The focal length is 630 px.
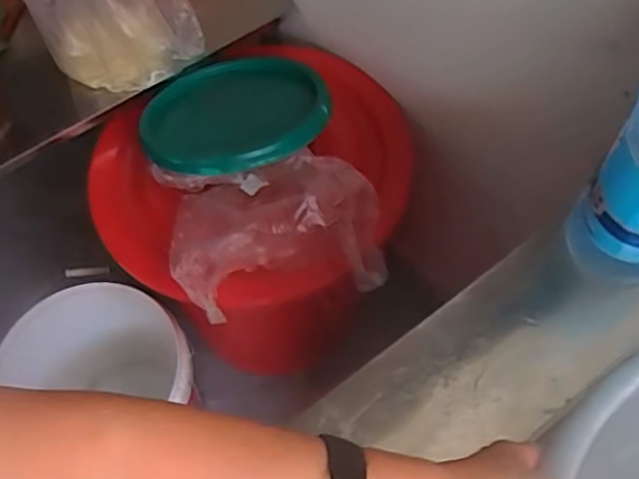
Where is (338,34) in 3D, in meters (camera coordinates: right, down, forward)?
(0.031, -0.361, 1.113)

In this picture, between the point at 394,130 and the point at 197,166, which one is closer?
the point at 197,166

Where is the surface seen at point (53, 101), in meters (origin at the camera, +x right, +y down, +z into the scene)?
(-0.451, -0.235, 1.035)

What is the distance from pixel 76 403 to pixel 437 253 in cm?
98.6

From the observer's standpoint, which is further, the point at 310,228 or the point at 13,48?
the point at 13,48

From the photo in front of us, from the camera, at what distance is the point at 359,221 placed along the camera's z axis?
0.825 m

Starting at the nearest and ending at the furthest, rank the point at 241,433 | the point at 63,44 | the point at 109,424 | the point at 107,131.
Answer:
the point at 109,424, the point at 241,433, the point at 63,44, the point at 107,131

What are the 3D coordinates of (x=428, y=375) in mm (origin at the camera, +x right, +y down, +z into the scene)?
(88, 112, 538)

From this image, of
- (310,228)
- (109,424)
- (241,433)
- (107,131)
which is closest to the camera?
(109,424)

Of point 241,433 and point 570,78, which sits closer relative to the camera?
point 241,433

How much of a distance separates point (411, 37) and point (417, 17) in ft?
0.110

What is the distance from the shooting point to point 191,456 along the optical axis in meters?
0.325

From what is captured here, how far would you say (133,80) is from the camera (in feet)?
3.251

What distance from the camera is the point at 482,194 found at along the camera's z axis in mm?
1159

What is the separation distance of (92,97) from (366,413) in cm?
76.5

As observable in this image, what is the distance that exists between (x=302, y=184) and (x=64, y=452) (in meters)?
0.580

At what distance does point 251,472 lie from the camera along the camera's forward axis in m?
0.337

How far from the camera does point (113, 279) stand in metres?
1.034

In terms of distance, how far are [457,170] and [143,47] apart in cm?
58.7

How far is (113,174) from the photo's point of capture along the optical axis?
1054mm

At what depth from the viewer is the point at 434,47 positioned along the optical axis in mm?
1071

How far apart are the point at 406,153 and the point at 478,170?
19.8 cm

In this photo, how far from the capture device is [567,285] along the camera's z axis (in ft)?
2.038
